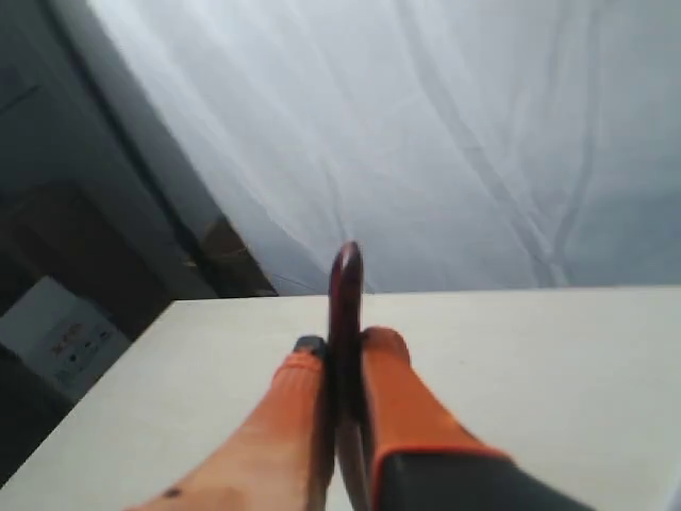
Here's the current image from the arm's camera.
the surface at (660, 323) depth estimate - 37.3 cm
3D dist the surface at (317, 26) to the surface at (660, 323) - 41.5 cm
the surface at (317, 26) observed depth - 55.1 cm
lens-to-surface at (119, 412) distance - 64.9 cm
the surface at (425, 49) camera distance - 50.7 cm
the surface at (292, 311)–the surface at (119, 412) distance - 24.6 cm
